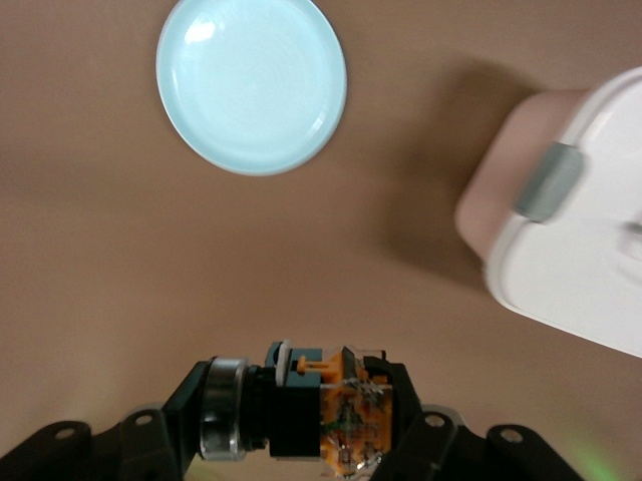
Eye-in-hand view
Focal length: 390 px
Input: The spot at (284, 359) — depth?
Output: 0.135m from the camera.
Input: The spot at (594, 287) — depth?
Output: 0.373m from the camera.
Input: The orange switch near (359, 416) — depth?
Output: 0.124m from the camera.
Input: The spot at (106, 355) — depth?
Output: 0.518m from the camera.
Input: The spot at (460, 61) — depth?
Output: 0.423m from the camera.
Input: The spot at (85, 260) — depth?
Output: 0.462m from the camera.
